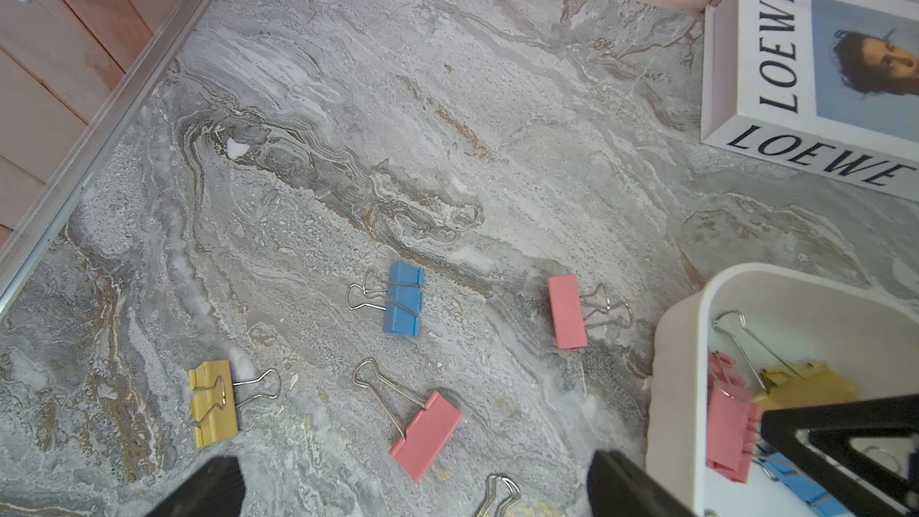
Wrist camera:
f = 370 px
> Scanning the image left to right, which of the blue clip near <404, 305> or the yellow clip near <214, 405> would the arm reach last?
the blue clip
> If someone looked at this image through the back of the sheet, on which side of the yellow clip near <214, 405> would they see the blue clip near <404, 305>, right or left?
left
